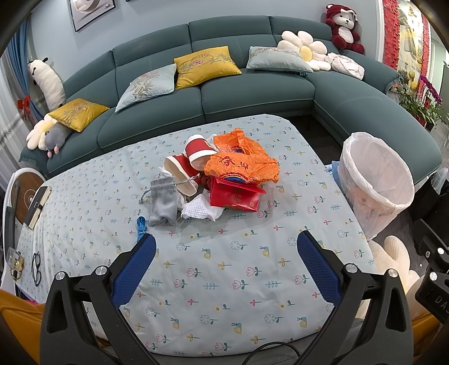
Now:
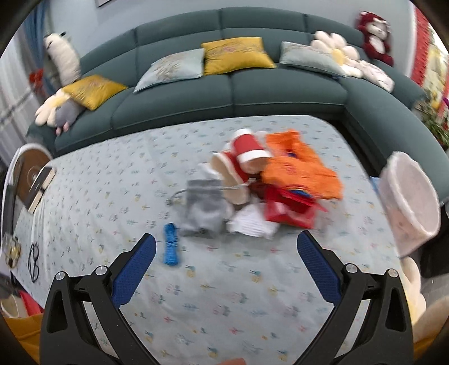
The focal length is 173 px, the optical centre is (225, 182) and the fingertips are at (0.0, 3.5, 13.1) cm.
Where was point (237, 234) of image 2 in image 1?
[190, 219]
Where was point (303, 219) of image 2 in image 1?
[247, 203]
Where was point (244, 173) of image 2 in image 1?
[196, 170]
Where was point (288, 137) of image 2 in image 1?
[234, 136]
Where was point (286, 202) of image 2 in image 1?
[227, 189]
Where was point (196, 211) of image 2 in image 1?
[158, 204]
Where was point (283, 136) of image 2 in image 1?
[231, 135]
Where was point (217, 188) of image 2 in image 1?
[170, 183]
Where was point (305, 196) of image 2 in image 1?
[242, 182]
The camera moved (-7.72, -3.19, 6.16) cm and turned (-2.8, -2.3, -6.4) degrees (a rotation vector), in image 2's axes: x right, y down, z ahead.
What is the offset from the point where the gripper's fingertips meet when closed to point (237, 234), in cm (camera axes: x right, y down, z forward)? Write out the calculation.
Match in image 1: (190, 219)
Lens distortion: small
With the camera's turn undone = (190, 219) rotated by (2.8, 2.3, 6.4) degrees = (194, 206)
Disparity in x = 194 − 237 = -43 px
Pixels from centre = 194 − 225 = -31 px
Depth = (focal length × move right − pixels from centre × move ahead) ÷ disparity = (173 × (-7.72) − (-31) × 6.16) ÷ (-43) = (-1335.56 − (-190.96)) ÷ (-43) = -1144.6 ÷ (-43) = 26.6 cm
Right of the camera ≈ 2.0 cm
Down from the camera ≈ 8.2 cm
Offset = (right, down, depth) − fingertips = (2.0, 8.2, 26.6) − (0.0, 3.5, 13.1) = (2.0, 4.7, 13.5) cm
If I closed now, would that point be between the fingertips? no
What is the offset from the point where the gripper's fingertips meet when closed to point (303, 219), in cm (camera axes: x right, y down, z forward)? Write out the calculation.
Match in image 1: (247, 203)
Lens distortion: too large to triangulate
Depth ≈ 25.1 cm
Right of the camera ≈ 12.4 cm
Down from the camera ≈ 5.9 cm
Offset = (right, down, depth) − fingertips = (12.4, 5.9, 25.1) − (0.0, 3.5, 13.1) = (12.4, 2.4, 12.0) cm
If I closed now, would that point be between the fingertips? no
